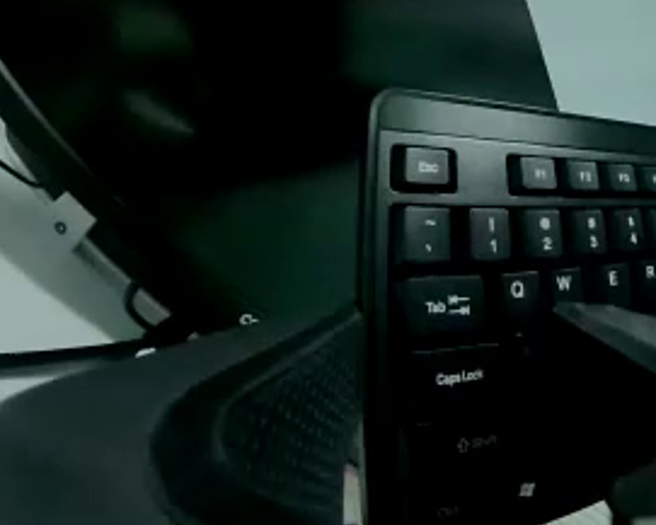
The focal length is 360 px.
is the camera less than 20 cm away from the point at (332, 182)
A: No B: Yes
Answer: A
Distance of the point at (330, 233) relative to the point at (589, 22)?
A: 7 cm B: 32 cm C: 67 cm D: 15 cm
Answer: C
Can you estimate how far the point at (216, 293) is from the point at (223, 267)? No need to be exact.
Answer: 2 cm
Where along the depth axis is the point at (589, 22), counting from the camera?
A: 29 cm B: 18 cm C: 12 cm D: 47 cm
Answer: D
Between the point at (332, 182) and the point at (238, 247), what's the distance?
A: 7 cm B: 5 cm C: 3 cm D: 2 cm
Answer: A
